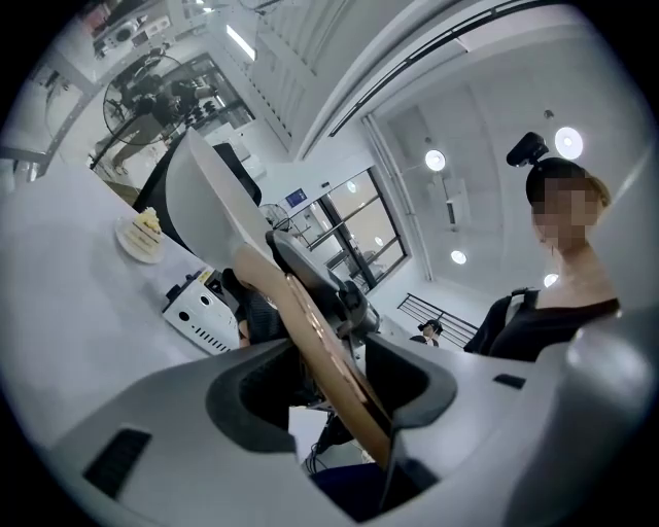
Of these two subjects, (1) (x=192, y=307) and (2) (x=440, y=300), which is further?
(2) (x=440, y=300)

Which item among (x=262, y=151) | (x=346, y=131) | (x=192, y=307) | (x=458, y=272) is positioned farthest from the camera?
(x=458, y=272)

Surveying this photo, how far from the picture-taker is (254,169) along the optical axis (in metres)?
2.625

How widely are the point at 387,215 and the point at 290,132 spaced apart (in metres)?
3.779

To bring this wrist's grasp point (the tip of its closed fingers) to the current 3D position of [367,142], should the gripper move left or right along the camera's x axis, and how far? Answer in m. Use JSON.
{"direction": "right", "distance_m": 1.057}

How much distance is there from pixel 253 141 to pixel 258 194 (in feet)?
11.007

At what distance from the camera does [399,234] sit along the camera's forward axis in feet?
17.369

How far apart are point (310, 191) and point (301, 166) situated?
25.66 inches

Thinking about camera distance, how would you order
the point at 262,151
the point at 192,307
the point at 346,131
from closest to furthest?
1. the point at 192,307
2. the point at 262,151
3. the point at 346,131

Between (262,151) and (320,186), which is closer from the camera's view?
(262,151)

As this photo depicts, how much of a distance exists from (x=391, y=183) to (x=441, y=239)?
249.7 cm

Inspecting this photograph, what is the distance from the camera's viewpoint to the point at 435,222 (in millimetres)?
4449

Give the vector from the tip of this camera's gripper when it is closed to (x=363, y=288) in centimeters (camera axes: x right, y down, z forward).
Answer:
(115.8, 77.9, 514.7)

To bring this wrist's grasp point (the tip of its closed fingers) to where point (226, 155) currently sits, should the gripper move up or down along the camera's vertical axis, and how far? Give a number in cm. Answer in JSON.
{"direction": "up", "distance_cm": 48.6}

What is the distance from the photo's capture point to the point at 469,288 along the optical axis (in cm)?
437.5

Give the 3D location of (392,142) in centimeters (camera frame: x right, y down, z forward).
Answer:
(188.1, -366.8, 379.9)

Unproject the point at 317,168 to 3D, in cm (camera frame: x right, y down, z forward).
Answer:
(-30.1, -235.2, 344.9)

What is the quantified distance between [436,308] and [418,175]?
429.5cm

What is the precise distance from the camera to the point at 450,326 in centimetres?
387.5

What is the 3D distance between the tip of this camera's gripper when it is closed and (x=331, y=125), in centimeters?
280.4

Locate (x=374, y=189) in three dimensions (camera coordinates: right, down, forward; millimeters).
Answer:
(1382, -2339, 4514)

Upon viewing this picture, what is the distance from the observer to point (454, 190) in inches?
130.01

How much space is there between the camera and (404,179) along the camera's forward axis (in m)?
4.254

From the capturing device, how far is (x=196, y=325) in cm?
23.8

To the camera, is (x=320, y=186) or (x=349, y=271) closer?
(x=320, y=186)

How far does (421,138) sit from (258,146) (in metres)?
4.135

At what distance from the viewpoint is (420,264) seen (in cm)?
564.8
